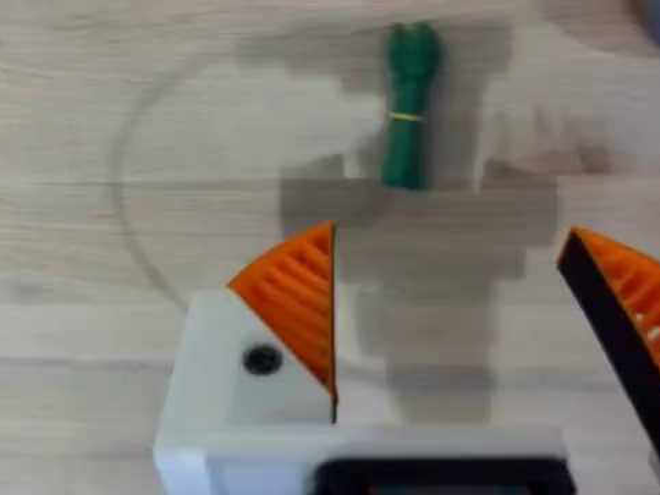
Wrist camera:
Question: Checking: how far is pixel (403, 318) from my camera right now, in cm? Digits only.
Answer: 35.5

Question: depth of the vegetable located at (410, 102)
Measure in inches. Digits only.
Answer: 12.1

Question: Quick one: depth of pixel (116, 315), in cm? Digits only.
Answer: 36.7

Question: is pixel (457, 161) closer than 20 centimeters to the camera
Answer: No.

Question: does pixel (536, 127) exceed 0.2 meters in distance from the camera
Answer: Yes.

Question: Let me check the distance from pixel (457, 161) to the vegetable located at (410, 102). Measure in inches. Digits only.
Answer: 2.3

